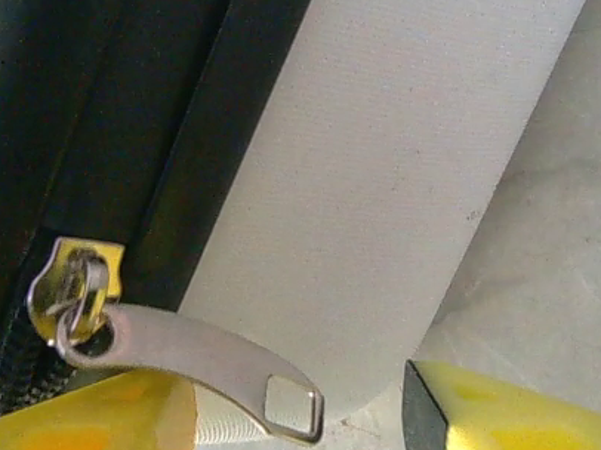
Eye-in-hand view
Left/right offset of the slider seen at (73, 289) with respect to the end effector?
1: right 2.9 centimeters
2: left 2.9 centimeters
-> 2
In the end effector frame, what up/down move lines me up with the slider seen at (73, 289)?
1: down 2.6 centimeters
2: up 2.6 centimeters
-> 2
